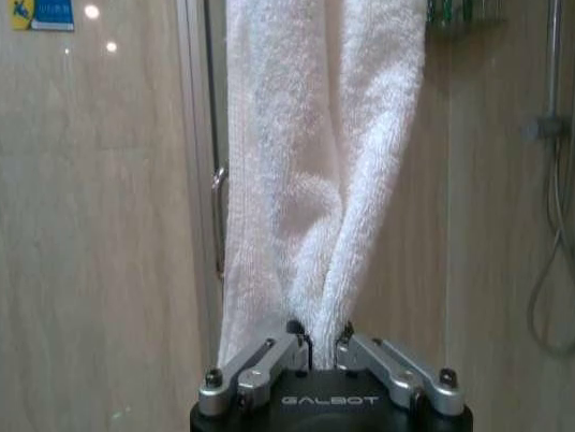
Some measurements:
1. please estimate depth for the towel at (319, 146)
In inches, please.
Depth: 7.0 in.
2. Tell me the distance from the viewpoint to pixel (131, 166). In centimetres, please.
That's 88.0 cm.
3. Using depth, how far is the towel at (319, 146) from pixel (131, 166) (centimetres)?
Approximately 81.0 cm.
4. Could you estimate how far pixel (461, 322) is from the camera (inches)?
I'd say 45.4 in.
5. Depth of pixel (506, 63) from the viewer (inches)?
Roughly 37.2 in from the viewpoint.
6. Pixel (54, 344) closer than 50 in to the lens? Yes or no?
yes
